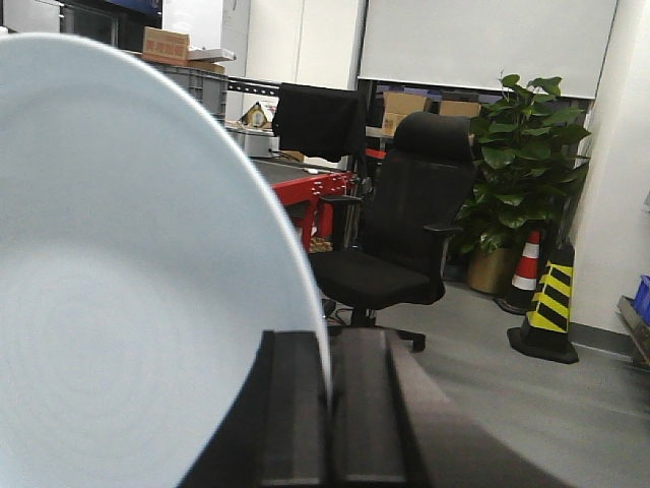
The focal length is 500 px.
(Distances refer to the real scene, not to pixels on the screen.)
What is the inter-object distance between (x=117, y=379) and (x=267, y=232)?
0.238 ft

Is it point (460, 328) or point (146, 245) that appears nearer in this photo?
point (146, 245)

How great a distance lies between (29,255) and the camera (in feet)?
0.539

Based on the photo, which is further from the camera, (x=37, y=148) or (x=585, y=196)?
(x=585, y=196)

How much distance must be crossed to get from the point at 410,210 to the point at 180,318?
7.470 ft

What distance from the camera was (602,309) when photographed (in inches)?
112.86

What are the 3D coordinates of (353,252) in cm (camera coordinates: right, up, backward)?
(14.6, -12.5, -248.4)

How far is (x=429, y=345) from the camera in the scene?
8.735ft

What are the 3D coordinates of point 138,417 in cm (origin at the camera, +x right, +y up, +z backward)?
(-5.6, -5.7, -15.3)

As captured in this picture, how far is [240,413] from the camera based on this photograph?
0.280ft

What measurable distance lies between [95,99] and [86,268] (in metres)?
0.053

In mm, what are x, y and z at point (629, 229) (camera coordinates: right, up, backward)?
(1675, -10, -2786)

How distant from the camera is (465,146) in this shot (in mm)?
2250

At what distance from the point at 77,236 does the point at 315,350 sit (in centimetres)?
9.8

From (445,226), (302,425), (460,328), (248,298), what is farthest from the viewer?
(460,328)

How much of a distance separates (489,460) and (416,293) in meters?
2.107

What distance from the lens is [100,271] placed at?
0.159 m

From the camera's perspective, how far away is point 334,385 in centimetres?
9.6

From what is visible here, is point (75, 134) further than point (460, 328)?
No

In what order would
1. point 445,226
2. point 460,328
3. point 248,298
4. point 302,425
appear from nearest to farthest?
point 302,425
point 248,298
point 445,226
point 460,328

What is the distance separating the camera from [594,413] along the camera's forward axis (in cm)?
217.1

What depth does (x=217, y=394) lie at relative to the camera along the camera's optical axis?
14.6 centimetres

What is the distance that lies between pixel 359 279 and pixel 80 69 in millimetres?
1975
